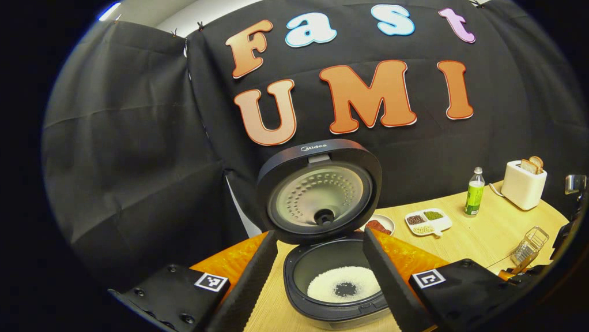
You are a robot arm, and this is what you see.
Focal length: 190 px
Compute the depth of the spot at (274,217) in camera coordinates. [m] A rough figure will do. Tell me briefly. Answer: The spot at (274,217) lies at roughly 0.34m from the camera.
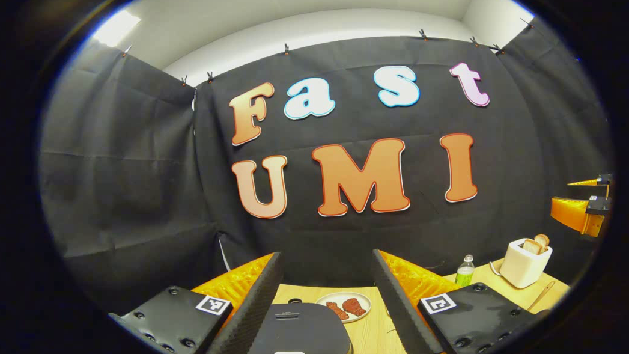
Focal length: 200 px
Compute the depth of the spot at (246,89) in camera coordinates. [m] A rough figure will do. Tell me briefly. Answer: The spot at (246,89) lies at roughly 0.94m from the camera.
